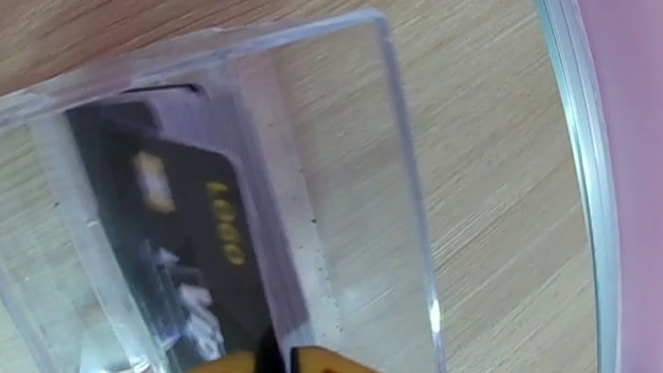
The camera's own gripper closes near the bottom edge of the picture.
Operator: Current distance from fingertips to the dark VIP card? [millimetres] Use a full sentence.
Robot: The gap between the jaw tips and the dark VIP card is about 42 mm.
